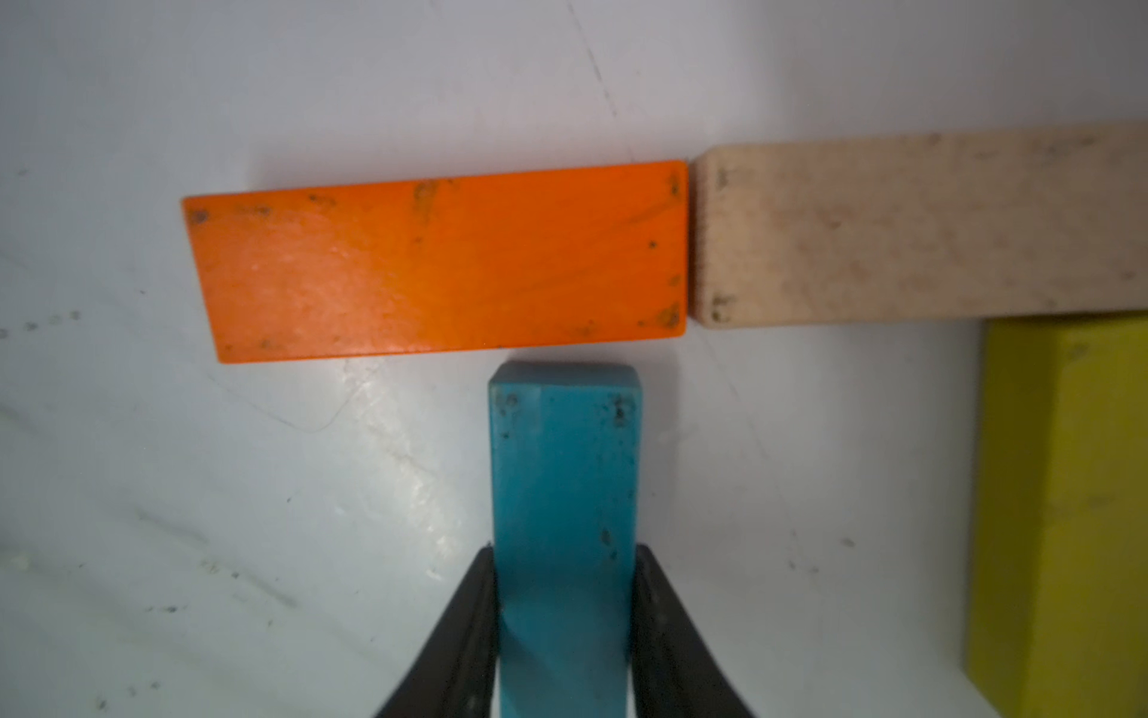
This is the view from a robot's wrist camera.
- Guess the length of the orange block @ x=434, y=261. Report lengths in millimetres. Reply in plain English.
- That's around 87 mm.
- In three-dimensional space, how far apart are the teal block @ x=562, y=485 and the orange block @ x=434, y=261? Report lengths in millimetres. Reply in plain English.
- Best guess: 44 mm.
